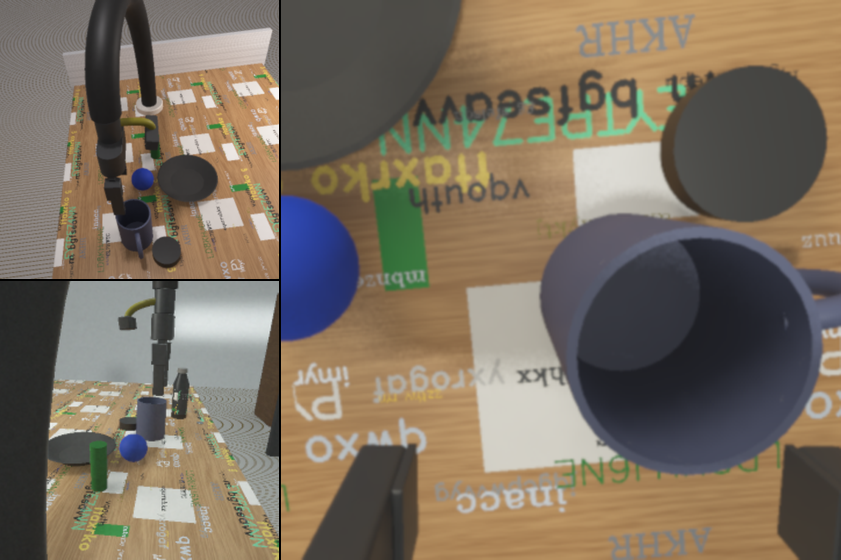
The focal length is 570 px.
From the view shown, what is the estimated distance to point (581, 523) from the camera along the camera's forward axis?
27.4 cm

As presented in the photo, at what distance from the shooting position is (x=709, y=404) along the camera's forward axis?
20.7 cm

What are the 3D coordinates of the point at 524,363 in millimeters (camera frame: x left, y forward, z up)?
(17, 258, -38)

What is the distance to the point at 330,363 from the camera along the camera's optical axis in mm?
247

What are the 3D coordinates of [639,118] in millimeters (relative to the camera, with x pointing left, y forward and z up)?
(-33, 247, 68)

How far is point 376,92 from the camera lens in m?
0.22

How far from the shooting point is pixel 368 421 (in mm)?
254

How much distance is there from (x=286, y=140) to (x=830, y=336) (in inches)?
9.86

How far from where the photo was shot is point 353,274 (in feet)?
0.69

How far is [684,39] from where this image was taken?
0.24 m

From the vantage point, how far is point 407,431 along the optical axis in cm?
25.7

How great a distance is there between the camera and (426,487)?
26.2 cm

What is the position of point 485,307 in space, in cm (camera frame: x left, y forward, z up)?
(3.4, 25.2, -1.2)
